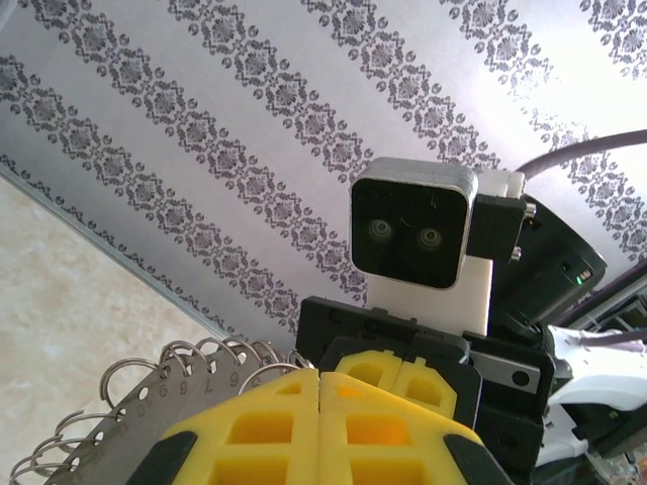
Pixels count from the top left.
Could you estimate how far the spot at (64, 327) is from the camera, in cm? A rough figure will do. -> 44 cm
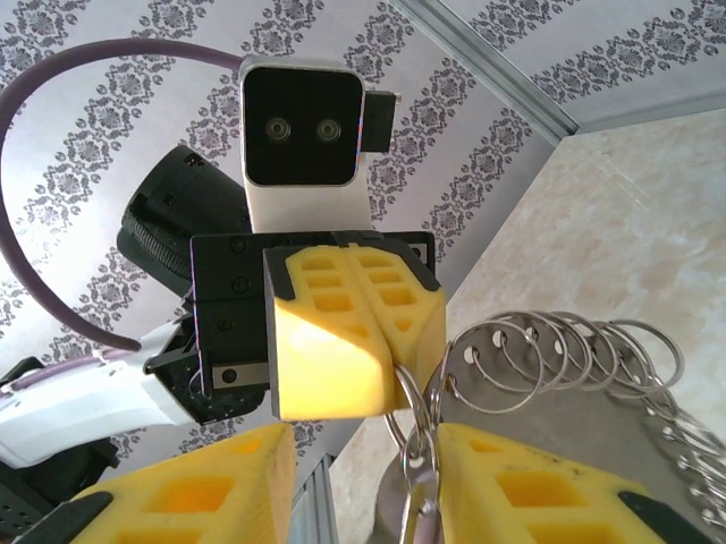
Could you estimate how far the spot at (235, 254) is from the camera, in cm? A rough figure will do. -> 16 cm
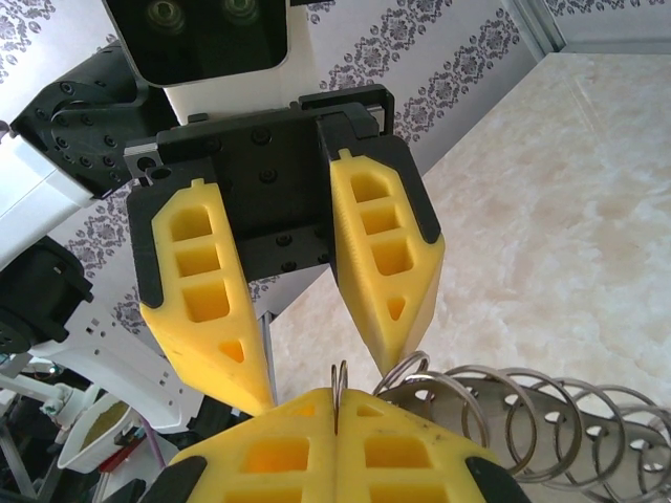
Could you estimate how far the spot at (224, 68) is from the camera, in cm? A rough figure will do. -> 13 cm
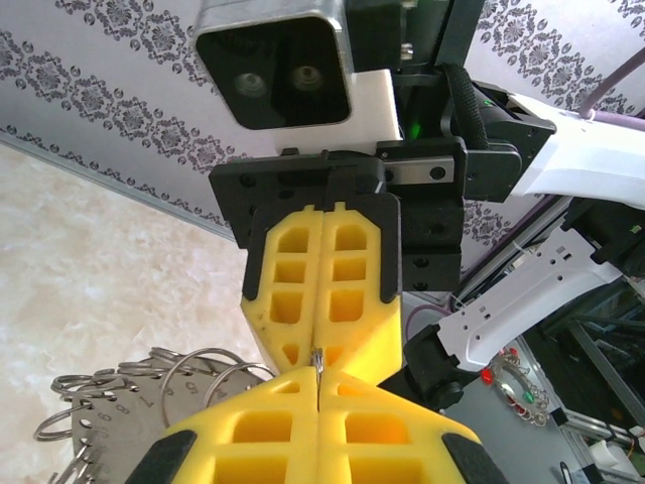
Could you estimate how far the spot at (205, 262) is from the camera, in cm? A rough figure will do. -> 57 cm
